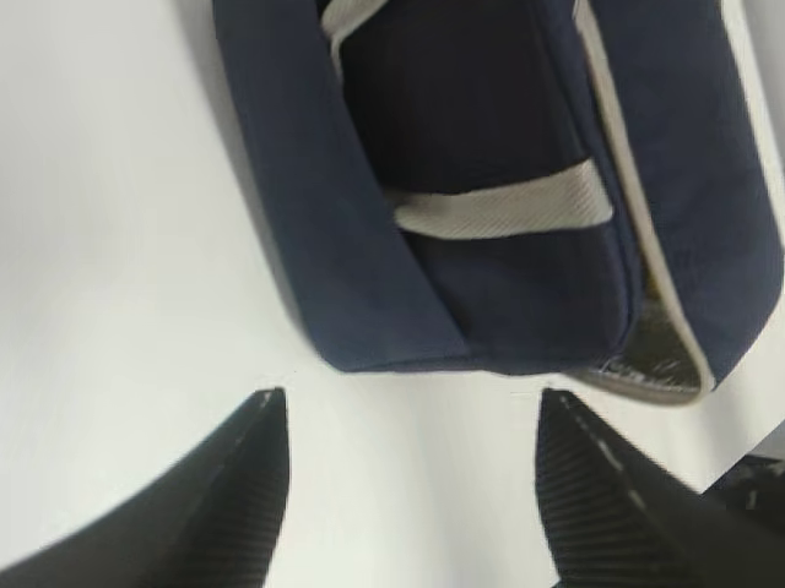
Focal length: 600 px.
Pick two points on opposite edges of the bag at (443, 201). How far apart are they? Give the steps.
True span ~ 22.2 cm
Opposite edges: (264, 201), (768, 201)
Span in the image = 768 - 264 = 504 px
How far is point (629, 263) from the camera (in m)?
0.195
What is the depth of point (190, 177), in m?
0.302
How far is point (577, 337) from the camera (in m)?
0.210
